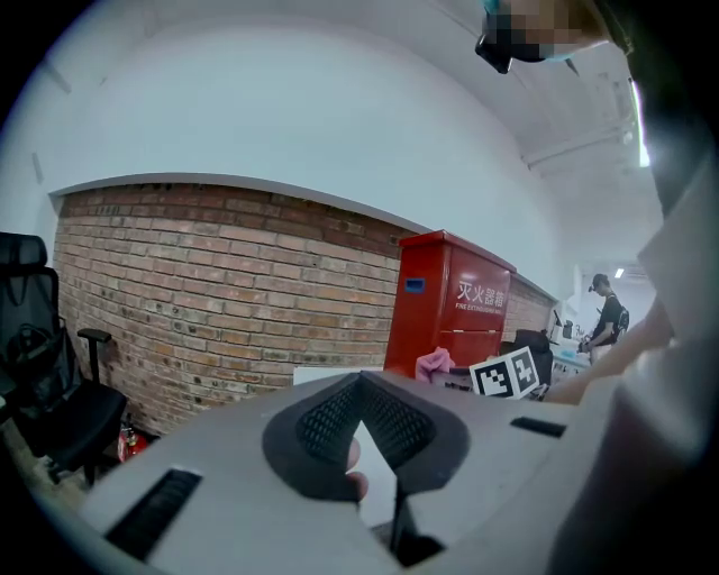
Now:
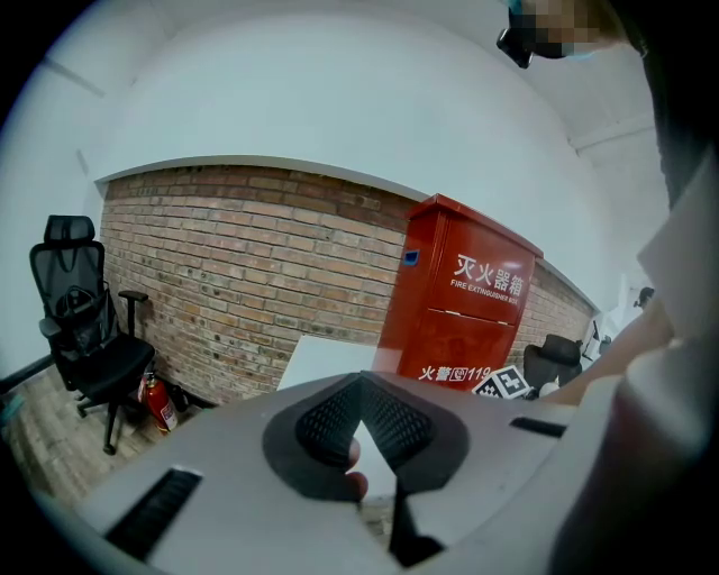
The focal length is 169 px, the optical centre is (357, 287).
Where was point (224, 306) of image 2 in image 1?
[202, 344]
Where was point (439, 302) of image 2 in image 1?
[448, 324]
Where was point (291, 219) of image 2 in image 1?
[275, 245]
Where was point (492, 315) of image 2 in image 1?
[485, 326]
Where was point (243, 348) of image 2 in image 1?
[228, 389]
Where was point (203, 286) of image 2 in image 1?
[176, 323]
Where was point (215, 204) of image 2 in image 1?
[186, 228]
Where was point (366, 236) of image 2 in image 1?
[353, 261]
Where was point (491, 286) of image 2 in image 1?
[483, 303]
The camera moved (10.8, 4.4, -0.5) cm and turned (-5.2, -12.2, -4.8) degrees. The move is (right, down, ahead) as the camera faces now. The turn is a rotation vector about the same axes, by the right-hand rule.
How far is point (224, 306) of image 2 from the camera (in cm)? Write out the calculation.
Same point in image 1: (202, 344)
Lens distortion: too large to triangulate
Estimated depth ≈ 68.6 cm
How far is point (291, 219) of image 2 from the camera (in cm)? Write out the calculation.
Same point in image 1: (275, 245)
Lens distortion: small
Without the rotation = (275, 245) rotated by (5.2, 12.2, 4.8) degrees = (318, 227)
Shift in x = 318 - 291 = 27 px
Pixels from centre = 318 - 357 = -39 px
Depth = (focal length * move right - pixels from centre * move ahead) / shift = (169 * 10.8 - (-39) * (-0.5)) / 27 = (1825.2 - 19.5) / 27 = 1805.7 / 27 = 66.9 cm
